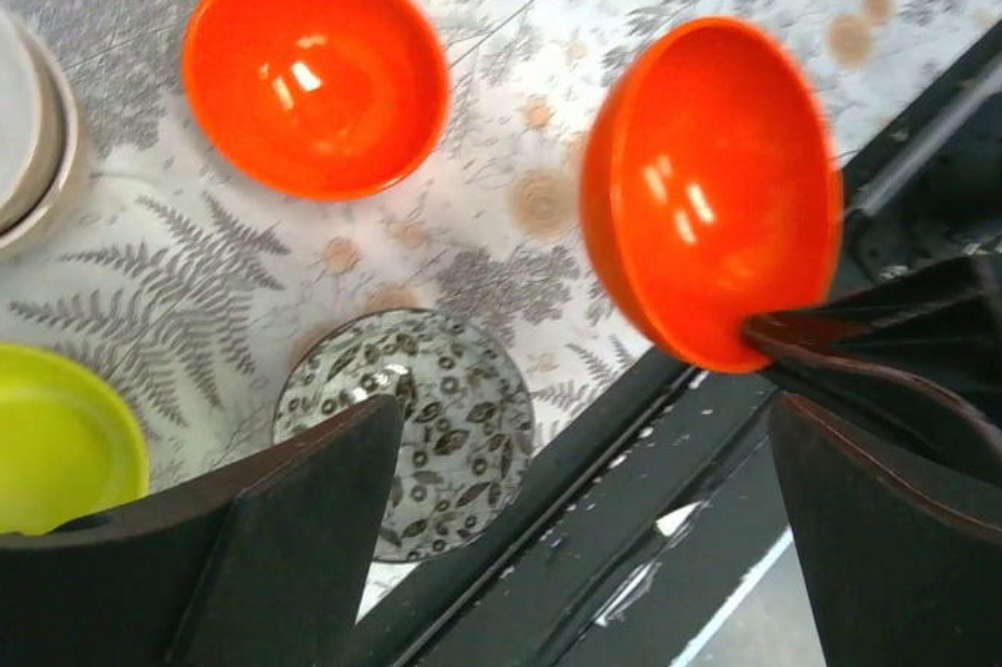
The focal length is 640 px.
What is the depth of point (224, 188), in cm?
32.0
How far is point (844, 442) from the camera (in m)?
0.108
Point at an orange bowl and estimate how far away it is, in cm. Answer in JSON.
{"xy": [314, 59], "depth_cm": 30.9}
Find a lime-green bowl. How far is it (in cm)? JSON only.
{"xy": [56, 444], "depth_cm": 28.5}
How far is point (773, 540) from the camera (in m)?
0.416
